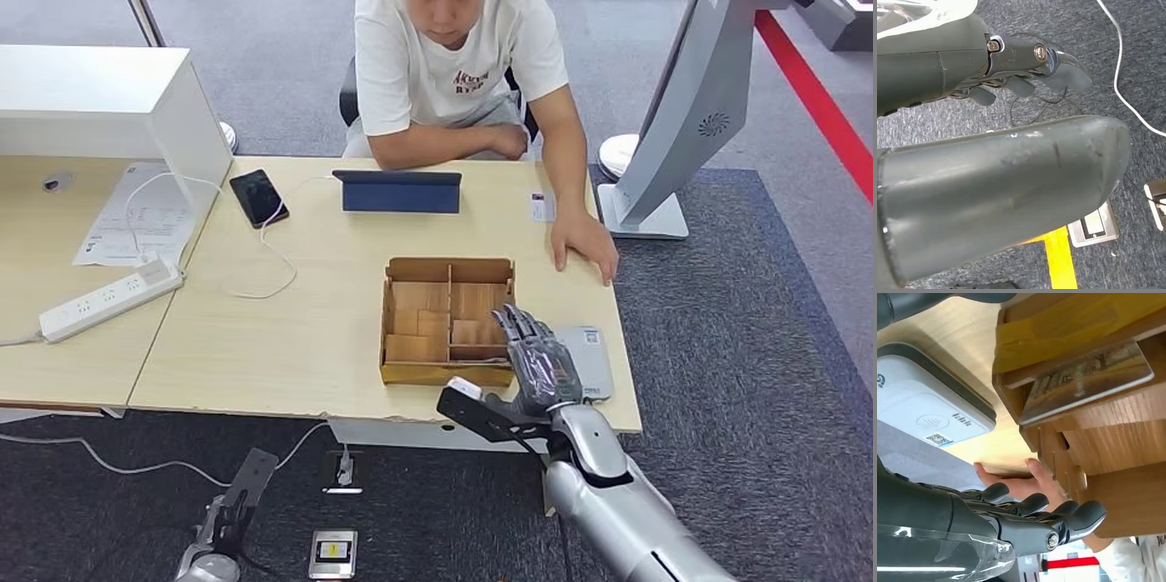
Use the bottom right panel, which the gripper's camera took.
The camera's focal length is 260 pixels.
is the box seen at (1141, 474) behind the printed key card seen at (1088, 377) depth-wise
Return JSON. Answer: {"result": true}
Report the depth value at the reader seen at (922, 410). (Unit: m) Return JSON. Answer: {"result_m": 0.249}
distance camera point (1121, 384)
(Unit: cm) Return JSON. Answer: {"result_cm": 9.2}
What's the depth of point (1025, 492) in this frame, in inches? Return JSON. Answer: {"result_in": 18.2}
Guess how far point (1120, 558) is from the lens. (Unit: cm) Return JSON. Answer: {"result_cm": 73.3}
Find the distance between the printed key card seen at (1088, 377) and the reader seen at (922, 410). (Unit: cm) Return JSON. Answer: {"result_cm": 18.3}
